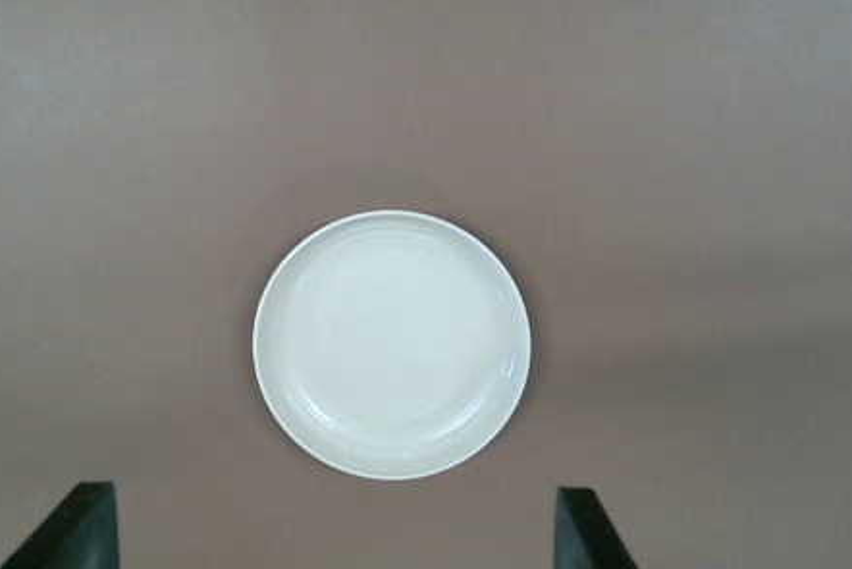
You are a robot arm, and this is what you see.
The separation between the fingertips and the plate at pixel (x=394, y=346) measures 388 mm.
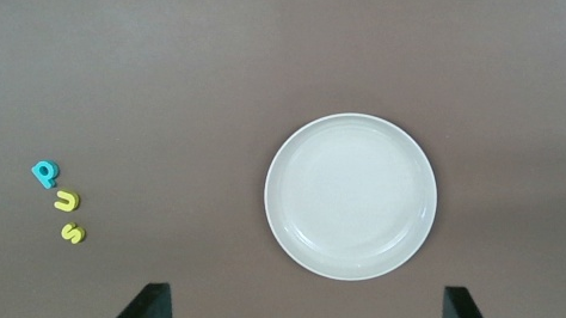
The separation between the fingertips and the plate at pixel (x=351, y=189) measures 385 mm.
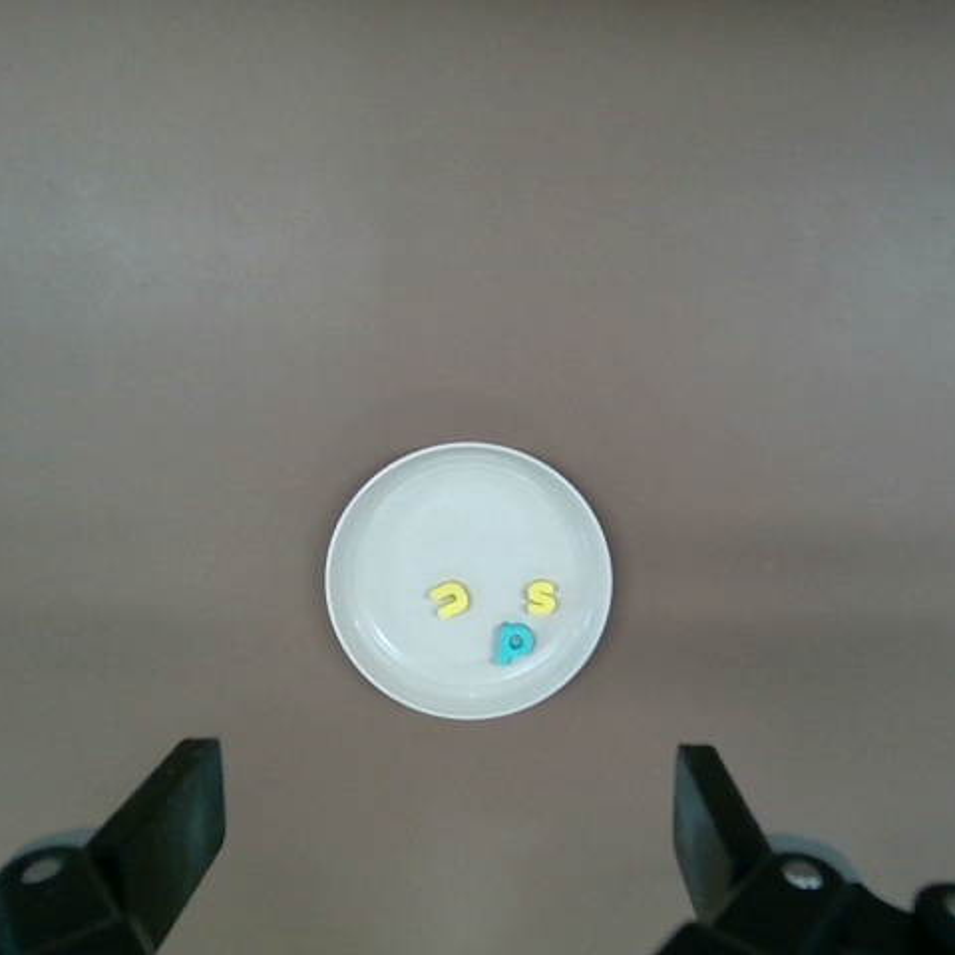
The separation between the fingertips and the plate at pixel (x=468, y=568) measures 386 mm.
